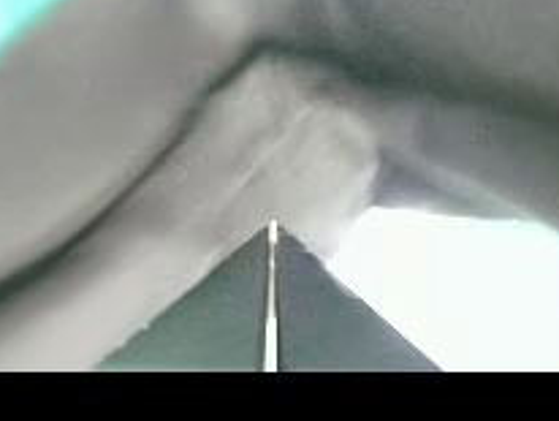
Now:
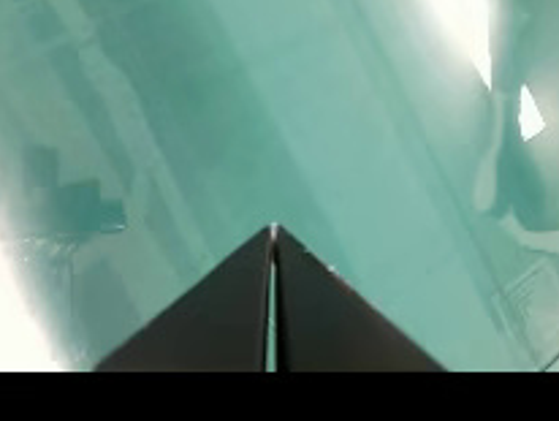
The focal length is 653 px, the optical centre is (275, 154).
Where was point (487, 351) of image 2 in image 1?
out of view
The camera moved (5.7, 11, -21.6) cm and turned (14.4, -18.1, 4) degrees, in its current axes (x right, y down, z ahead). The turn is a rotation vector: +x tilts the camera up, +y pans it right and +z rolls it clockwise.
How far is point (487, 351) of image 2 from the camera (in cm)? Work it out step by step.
In image 1: out of view, so can't triangulate
Depth by eye ≈ 52.1 cm
